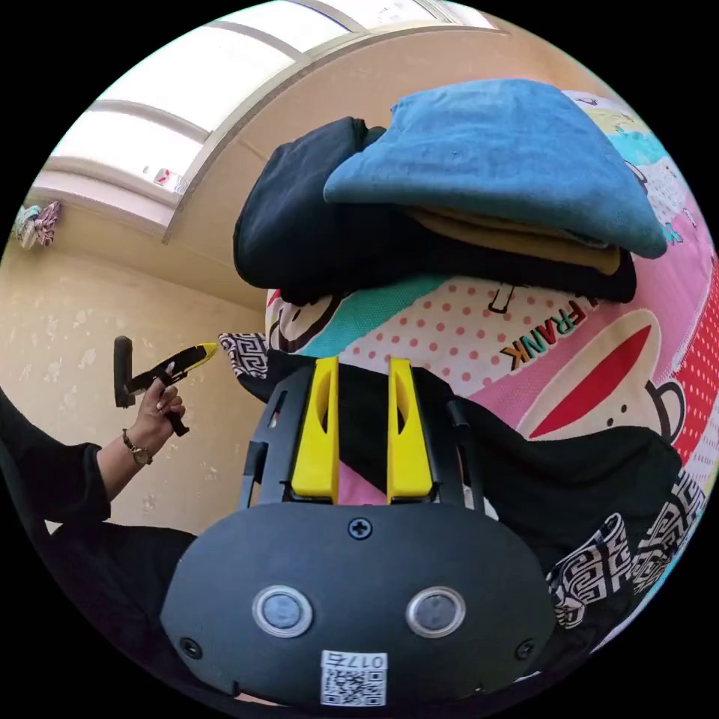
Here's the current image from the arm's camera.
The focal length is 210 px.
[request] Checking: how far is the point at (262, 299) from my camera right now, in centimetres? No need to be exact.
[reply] 149 cm
